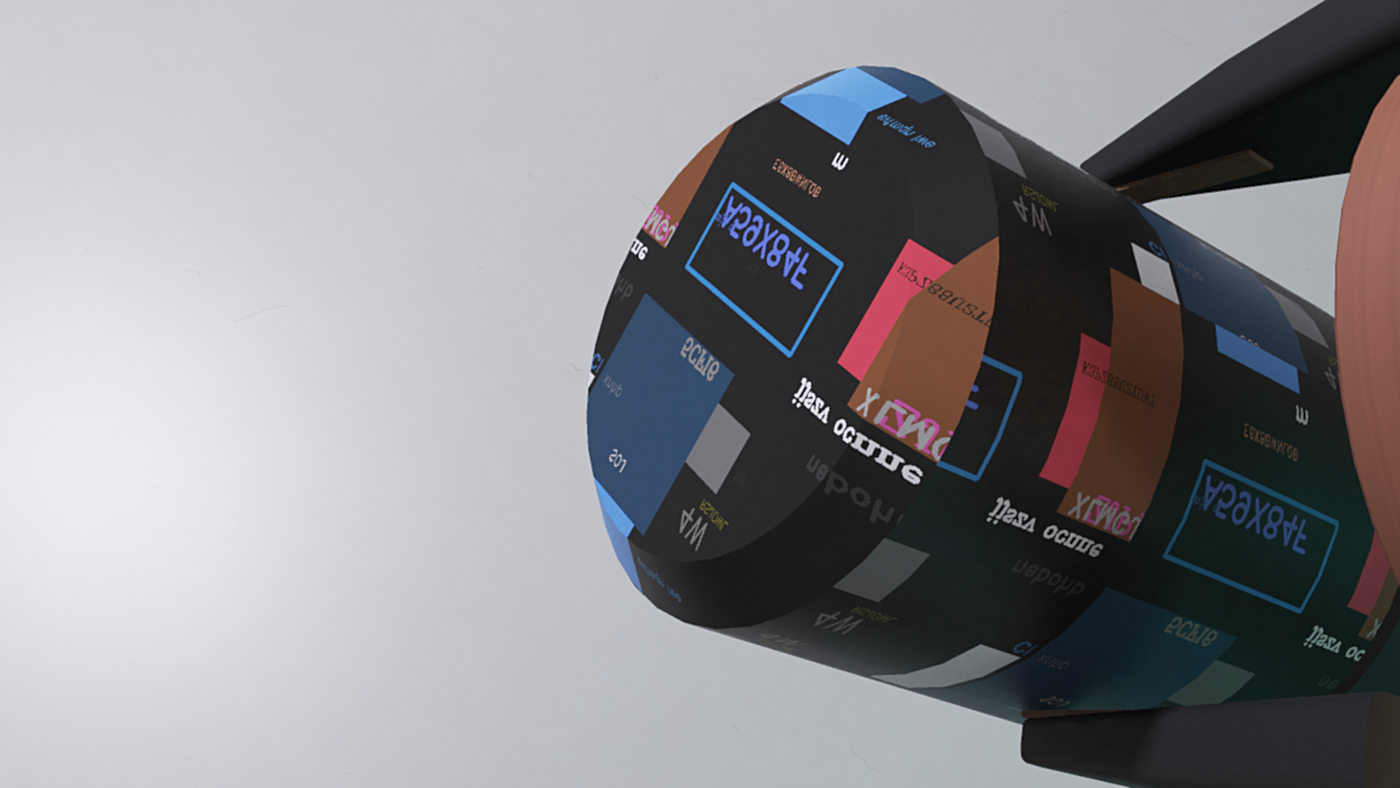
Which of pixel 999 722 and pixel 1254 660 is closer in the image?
pixel 1254 660

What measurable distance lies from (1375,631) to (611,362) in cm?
10.0

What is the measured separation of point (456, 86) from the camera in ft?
3.76

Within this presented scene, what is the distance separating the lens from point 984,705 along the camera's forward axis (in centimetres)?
22.1

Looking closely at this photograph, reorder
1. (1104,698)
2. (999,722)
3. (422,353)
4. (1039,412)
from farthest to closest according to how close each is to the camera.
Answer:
1. (422,353)
2. (999,722)
3. (1104,698)
4. (1039,412)

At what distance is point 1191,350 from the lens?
20.1 centimetres

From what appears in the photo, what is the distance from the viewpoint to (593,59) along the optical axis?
115.7 centimetres

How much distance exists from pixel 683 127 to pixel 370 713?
1.336 feet

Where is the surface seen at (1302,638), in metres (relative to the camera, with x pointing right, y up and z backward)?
(0.072, -0.029, -0.219)

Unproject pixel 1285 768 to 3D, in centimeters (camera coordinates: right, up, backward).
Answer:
(5.7, -3.6, -17.7)

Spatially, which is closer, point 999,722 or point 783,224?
point 783,224

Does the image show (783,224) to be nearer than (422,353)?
Yes

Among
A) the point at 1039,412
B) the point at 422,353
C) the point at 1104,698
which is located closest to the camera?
the point at 1039,412

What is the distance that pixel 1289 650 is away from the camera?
0.718 ft

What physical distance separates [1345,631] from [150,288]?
3.155 feet

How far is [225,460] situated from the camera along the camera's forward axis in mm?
1048

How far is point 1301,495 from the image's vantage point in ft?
0.69

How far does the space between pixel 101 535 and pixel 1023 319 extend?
0.93m

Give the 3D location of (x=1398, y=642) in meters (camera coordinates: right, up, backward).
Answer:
(0.089, -0.032, -0.232)

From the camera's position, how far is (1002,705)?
21.9cm

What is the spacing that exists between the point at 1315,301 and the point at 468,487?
520 millimetres

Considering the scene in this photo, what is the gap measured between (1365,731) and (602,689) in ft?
2.79

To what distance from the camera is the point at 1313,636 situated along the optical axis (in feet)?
0.72
